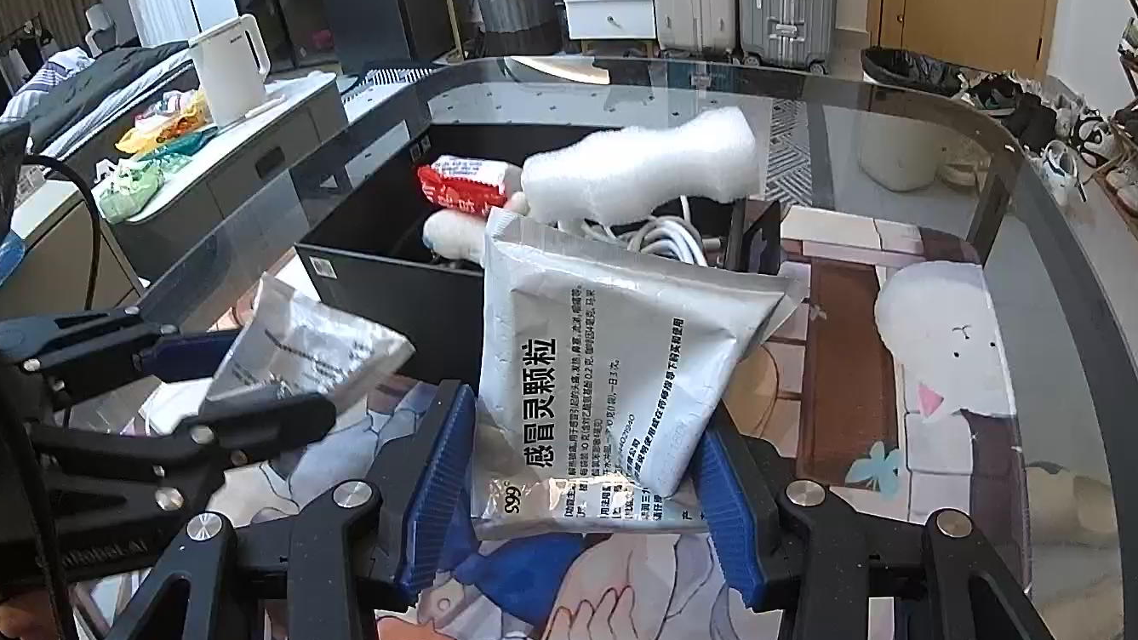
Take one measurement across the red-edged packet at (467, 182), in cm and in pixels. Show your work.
Physical size ≈ 2.6 cm
Opposite edges: (464, 212), (470, 158)
Apparent size = √((470 - 464)² + (212 - 158)²) = 54 px
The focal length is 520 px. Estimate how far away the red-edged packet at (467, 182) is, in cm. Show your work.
Depth = focal length × physical size / apparent size = 520 × 2.6 / 54 = 25.0 cm
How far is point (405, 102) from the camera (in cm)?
58.9
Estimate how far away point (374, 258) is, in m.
0.185
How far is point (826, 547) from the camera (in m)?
0.063
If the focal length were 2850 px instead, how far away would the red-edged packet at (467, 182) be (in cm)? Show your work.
Depth = focal length × physical size / apparent size = 2850 × 2.6 / 54 = 137.2 cm
